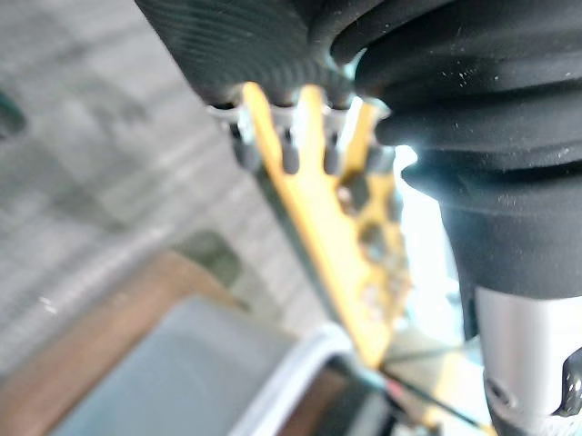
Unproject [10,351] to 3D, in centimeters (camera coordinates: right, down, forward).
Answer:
(-49.2, 21.4, 45.9)

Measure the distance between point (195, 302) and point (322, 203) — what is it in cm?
34.7

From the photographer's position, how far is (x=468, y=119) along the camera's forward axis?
58 mm

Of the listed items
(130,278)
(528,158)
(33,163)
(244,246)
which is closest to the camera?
(528,158)

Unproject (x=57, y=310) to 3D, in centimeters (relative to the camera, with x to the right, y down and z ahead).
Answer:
(-43.9, 15.4, 49.8)

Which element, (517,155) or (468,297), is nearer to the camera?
(517,155)

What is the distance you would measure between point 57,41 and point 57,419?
22.87 inches

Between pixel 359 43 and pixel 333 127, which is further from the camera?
pixel 333 127

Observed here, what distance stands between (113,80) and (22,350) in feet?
1.639

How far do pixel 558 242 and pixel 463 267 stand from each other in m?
0.027

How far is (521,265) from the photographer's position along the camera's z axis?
0.076m

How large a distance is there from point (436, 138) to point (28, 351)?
69.8 centimetres

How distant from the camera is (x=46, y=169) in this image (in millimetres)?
451

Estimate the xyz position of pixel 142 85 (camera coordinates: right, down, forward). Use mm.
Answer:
(-301, -267, 528)

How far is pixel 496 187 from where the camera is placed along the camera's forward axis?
0.210 ft

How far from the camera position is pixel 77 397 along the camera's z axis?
0.423 meters

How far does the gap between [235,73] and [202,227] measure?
62.1 cm

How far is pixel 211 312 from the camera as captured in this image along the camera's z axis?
1.563 feet

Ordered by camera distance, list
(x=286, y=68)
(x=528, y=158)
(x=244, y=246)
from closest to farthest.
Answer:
(x=528, y=158), (x=286, y=68), (x=244, y=246)

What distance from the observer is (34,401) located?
44.1cm

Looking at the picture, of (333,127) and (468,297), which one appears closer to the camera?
(468,297)

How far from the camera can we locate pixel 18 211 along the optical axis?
436 mm

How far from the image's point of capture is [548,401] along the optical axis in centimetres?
12.2
